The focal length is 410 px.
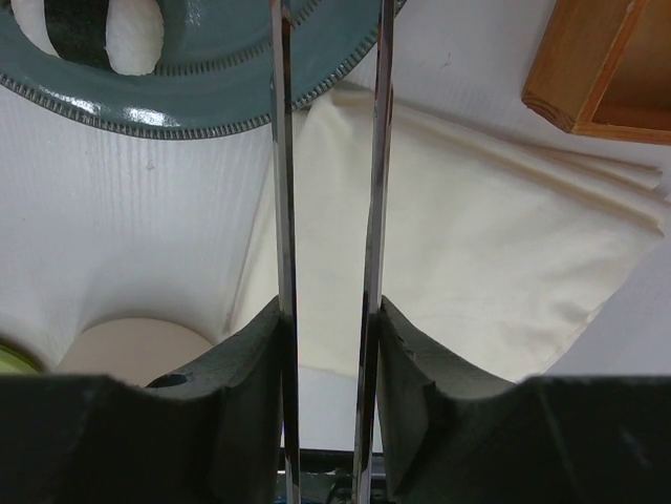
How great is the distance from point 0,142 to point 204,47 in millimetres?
118

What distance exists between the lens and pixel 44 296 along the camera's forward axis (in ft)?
0.858

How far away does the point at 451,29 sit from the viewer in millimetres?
189

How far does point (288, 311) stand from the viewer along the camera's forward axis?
123 mm

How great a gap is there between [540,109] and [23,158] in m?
0.258

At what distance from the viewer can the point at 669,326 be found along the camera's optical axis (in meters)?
0.339

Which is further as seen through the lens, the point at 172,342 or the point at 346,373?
the point at 346,373

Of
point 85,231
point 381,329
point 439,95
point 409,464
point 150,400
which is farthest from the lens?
point 85,231

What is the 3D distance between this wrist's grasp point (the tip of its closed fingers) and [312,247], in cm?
9.0

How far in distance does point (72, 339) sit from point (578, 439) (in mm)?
330

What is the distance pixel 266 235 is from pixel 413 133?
0.313 ft

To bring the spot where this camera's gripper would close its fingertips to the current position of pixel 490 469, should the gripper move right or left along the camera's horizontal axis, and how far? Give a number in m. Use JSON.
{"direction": "right", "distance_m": 0.018}

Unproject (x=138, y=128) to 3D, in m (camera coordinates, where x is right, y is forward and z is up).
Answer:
(-0.089, 0.183, 0.056)

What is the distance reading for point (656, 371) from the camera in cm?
37.9

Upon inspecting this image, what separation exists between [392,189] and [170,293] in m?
0.161

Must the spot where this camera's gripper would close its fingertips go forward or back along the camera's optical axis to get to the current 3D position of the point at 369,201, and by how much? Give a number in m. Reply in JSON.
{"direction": "forward", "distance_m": 0.068}

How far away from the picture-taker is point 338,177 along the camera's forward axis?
209mm

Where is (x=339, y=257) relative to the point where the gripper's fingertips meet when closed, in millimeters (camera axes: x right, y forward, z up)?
(4, 95, 14)

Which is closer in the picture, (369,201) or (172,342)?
(369,201)

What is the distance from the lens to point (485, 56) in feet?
0.646

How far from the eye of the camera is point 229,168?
22.0 cm

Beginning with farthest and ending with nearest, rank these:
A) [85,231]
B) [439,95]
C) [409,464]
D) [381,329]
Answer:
1. [85,231]
2. [439,95]
3. [381,329]
4. [409,464]

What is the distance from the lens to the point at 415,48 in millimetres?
192

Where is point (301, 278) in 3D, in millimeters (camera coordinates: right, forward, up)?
(-21, 250, -15)

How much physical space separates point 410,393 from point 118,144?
200mm

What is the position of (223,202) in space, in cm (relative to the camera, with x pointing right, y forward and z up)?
(-6.3, 23.2, 2.9)

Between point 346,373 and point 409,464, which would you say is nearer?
point 409,464
